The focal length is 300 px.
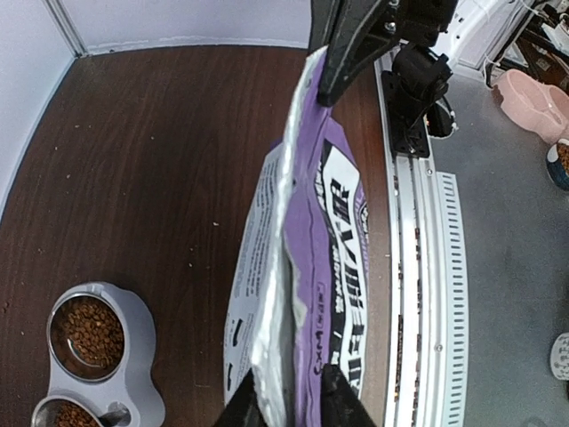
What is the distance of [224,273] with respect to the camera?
15.20 inches

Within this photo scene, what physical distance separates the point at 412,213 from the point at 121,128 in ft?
1.682

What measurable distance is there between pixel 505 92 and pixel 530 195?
0.797 feet

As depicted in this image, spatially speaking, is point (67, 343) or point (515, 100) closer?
point (67, 343)

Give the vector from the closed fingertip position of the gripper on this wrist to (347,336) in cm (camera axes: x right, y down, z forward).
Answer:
(2.6, 0.3, 4.5)

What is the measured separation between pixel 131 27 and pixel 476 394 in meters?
0.986

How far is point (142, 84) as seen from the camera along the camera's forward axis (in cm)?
49.3

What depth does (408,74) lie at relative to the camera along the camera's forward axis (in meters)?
0.378

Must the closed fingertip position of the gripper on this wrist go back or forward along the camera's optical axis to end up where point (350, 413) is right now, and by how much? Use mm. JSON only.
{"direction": "back", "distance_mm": 30}

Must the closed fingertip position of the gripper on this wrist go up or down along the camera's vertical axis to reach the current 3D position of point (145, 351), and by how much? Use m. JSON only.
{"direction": "down", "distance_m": 0.111}

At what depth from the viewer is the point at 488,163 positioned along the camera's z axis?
472mm

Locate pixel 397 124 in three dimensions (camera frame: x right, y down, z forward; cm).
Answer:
(18.1, -16.7, 47.3)

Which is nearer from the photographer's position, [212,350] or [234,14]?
[212,350]

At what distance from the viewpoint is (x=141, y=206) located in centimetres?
41.0

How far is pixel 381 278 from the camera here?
1.299 feet

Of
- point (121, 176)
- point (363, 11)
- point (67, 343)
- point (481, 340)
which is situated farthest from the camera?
point (121, 176)

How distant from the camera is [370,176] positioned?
1.471 feet

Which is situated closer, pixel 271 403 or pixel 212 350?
pixel 271 403

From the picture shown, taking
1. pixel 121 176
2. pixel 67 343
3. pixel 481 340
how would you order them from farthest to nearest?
pixel 121 176, pixel 481 340, pixel 67 343

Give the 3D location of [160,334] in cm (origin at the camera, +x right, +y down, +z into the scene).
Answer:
(-17.5, 14.9, 35.3)

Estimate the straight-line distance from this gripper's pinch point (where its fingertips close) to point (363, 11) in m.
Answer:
0.147

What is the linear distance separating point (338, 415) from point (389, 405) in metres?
0.357

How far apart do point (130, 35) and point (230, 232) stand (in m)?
0.574

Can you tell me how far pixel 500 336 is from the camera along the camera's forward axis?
0.368 meters

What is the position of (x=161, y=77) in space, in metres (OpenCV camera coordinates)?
(-0.255, -0.283, 0.500)

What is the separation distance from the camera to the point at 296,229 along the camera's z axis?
0.098 m

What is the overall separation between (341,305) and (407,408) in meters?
0.319
